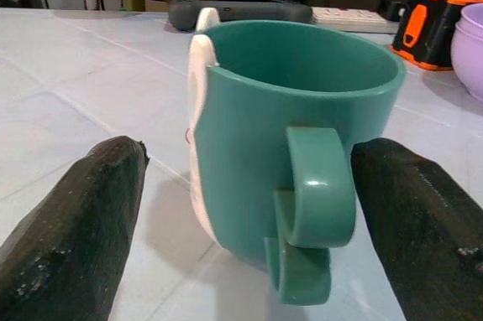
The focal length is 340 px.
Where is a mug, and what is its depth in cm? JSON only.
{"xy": [287, 93], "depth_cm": 9.9}
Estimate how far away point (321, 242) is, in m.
0.087
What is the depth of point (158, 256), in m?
0.160
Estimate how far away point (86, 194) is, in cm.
6.7
